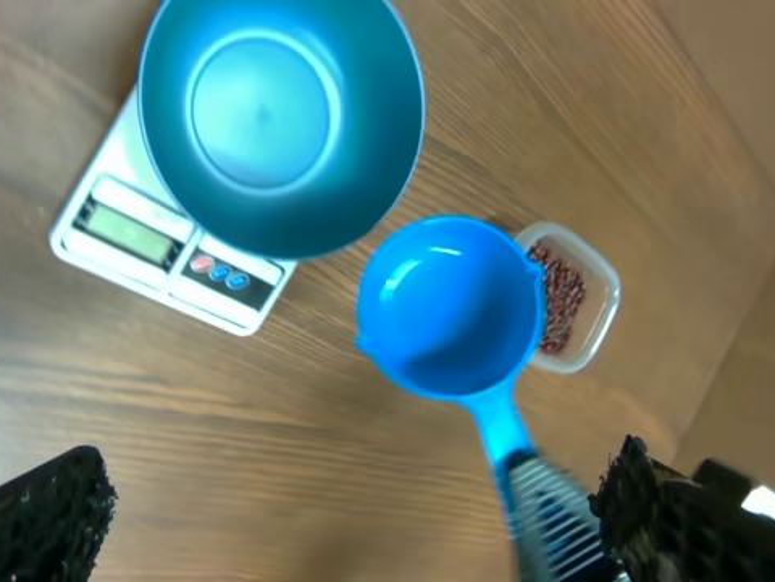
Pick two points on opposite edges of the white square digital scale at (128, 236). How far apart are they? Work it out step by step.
Physical size ~ 15.2 cm
Opposite edges: (87, 169), (283, 286)
Size in pixels = sqrt((283 - 87)**2 + (286 - 169)**2) = 228 px
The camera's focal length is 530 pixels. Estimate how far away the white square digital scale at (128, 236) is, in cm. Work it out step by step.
Depth = focal length * physical size / size in pixels = 530 * 15.2 / 228 = 35.3 cm
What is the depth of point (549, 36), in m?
0.491
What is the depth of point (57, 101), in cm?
31.9
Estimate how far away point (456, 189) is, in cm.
48.3
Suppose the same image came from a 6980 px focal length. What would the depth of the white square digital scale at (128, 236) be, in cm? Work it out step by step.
Depth = focal length * physical size / size in pixels = 6980 * 15.2 / 228 = 465.3 cm
